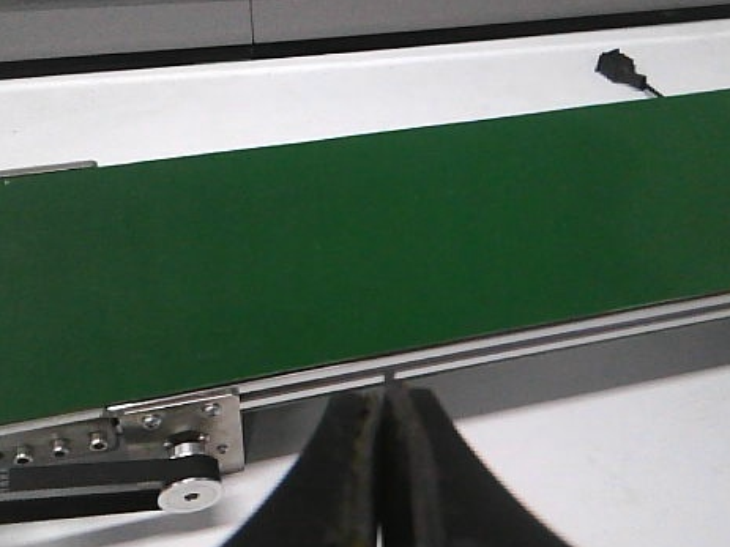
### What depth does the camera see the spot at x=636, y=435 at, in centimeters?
39.8

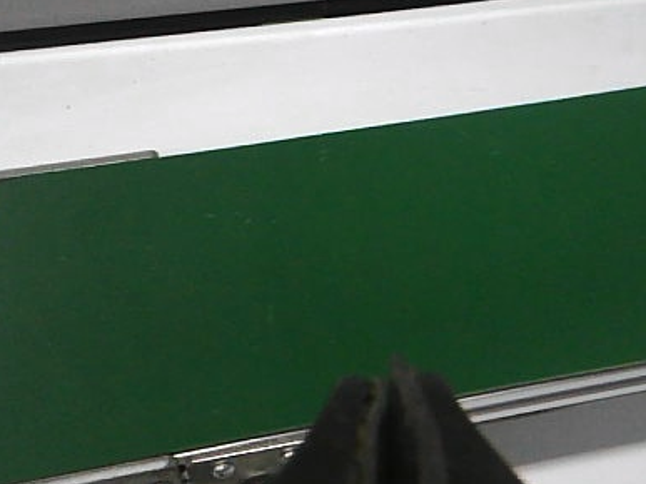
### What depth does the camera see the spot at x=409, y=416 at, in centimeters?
10.6

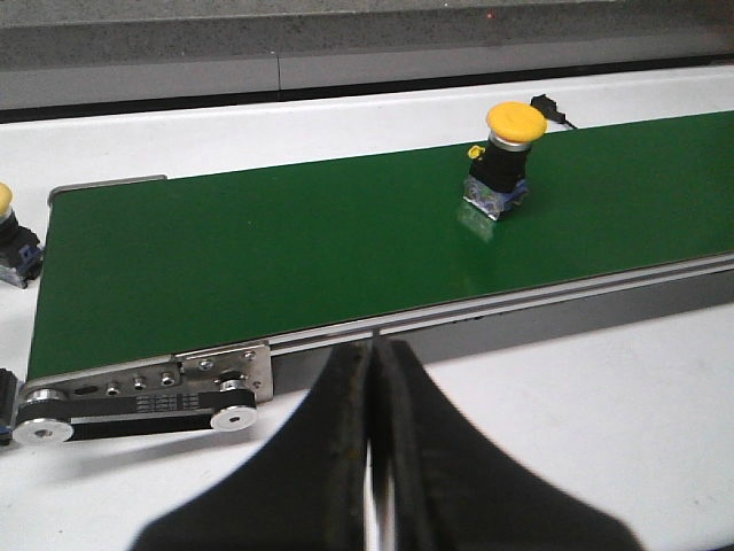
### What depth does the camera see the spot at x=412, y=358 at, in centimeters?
10.9

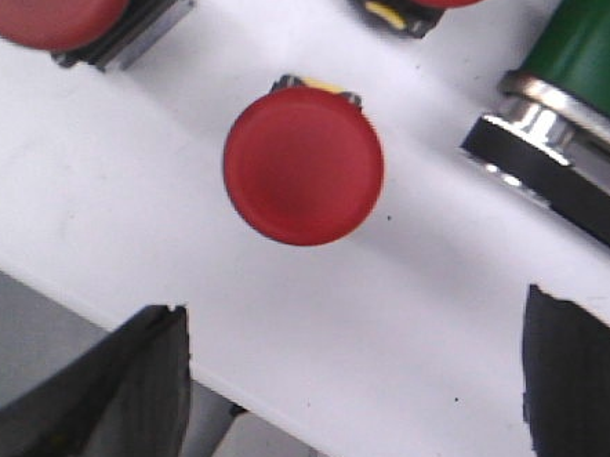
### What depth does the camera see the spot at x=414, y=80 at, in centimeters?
22.7

